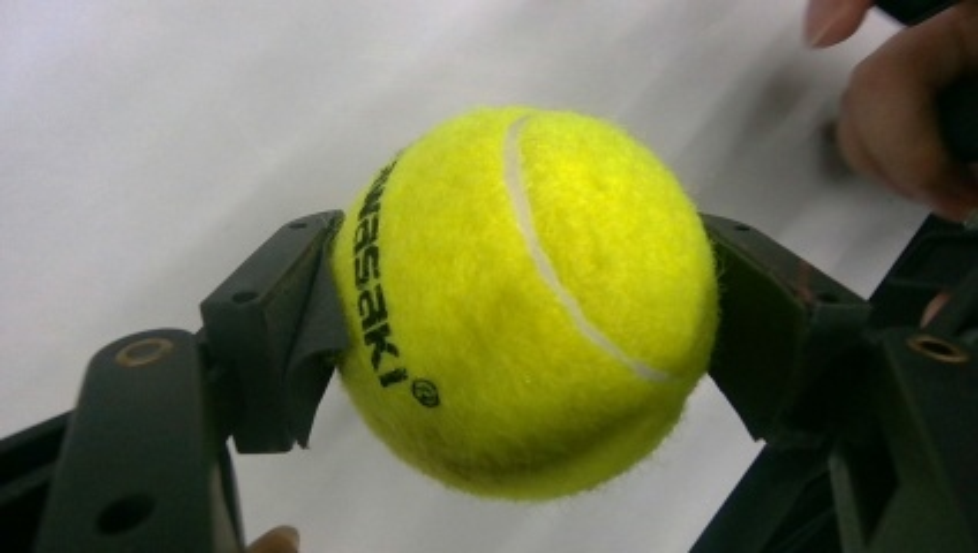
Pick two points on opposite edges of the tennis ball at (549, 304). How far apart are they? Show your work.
Real span ≈ 5.1 cm
Endpoints: (344, 304), (716, 304)
Apparent span = 716 − 344 = 372 px
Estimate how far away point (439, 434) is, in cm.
6.3
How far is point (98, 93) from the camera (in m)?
0.14
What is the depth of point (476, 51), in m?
0.17
